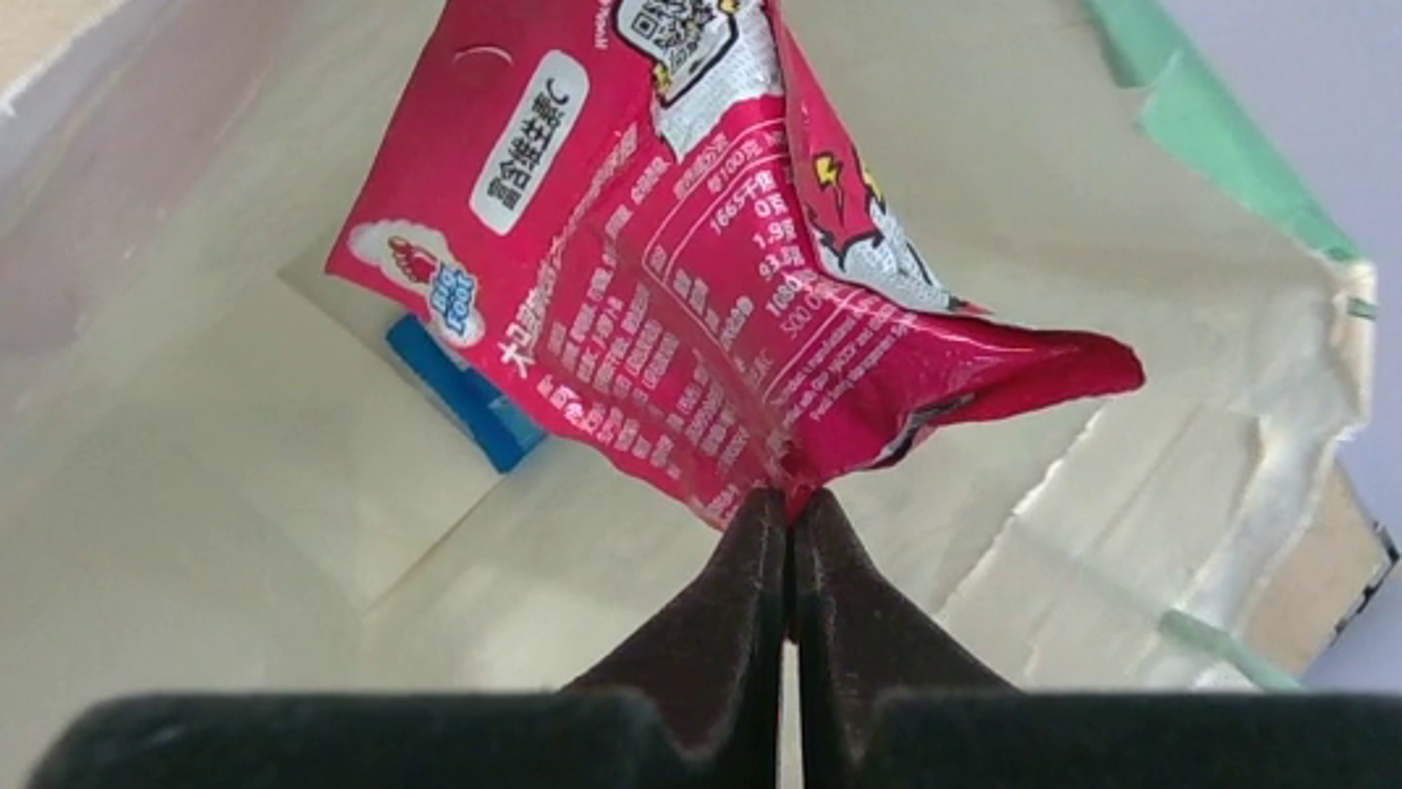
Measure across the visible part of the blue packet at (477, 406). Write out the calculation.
Physical size ≈ 6.2 cm
Opposite edges: (395, 325), (525, 454)
Size in pixels = sqrt((525 - 395)^2 + (454 - 325)^2) = 183 px
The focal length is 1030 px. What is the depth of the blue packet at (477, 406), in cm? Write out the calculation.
Distance = focal length * physical size / size in pixels = 1030 * 6.2 / 183 = 34.9 cm
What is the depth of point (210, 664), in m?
0.341
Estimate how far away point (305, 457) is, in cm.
34.1
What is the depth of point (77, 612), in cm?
32.0
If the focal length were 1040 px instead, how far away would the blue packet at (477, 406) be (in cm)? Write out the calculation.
Distance = focal length * physical size / size in pixels = 1040 * 6.2 / 183 = 35.2 cm
